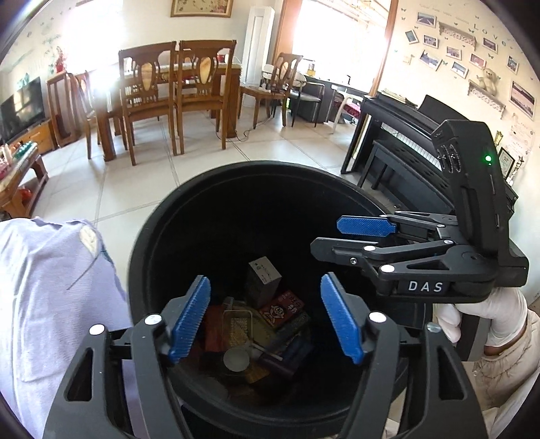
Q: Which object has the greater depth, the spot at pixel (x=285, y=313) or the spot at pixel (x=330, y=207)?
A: The spot at pixel (x=285, y=313), I'd say.
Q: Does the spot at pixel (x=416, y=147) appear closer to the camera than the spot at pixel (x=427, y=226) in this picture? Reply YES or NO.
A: NO.
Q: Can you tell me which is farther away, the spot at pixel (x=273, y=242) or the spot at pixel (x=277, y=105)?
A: The spot at pixel (x=277, y=105), I'd say.
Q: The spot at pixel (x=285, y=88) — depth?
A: Looks like 231.8 cm.
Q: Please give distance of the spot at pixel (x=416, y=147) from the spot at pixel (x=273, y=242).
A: Roughly 164.8 cm.
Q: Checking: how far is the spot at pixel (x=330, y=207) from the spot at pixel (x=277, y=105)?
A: 316.3 cm or so.
